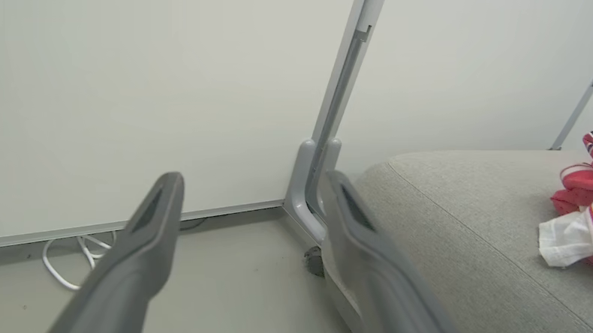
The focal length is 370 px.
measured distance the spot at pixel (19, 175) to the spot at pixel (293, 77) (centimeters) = 50.8
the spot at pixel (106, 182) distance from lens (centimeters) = 63.0
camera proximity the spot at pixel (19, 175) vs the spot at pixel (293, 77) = spot at pixel (19, 175)
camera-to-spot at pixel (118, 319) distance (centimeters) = 6.2
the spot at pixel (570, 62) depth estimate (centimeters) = 119.5
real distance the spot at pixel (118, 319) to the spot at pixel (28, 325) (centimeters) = 66.4
